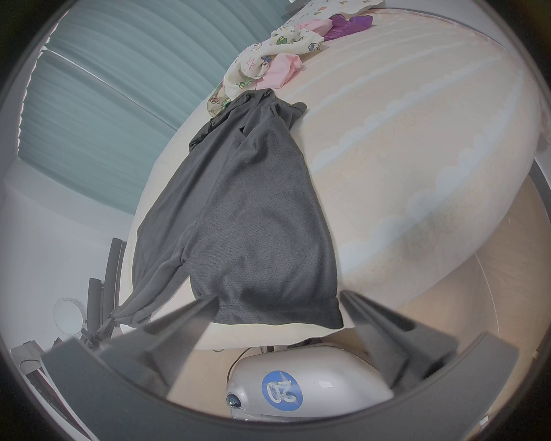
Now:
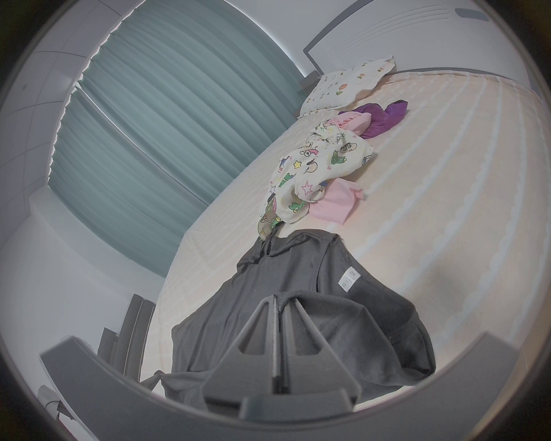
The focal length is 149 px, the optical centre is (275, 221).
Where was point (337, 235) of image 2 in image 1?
[270, 92]
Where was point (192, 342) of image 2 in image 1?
[148, 230]
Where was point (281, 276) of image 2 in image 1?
[219, 133]
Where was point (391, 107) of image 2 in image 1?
[355, 18]
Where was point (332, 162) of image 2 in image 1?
[277, 43]
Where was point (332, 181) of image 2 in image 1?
[275, 56]
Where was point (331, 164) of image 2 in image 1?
[274, 44]
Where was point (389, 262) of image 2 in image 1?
[309, 96]
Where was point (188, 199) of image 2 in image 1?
[157, 127]
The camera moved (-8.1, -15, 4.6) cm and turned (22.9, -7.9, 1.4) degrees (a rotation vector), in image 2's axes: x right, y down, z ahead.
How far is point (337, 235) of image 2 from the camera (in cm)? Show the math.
Same point in image 1: (270, 92)
Lens distortion: too large to triangulate
Estimated depth ~ 23.7 cm
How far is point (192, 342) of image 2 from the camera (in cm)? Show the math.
Same point in image 1: (148, 230)
Lens distortion: too large to triangulate
Estimated depth ~ 29.5 cm
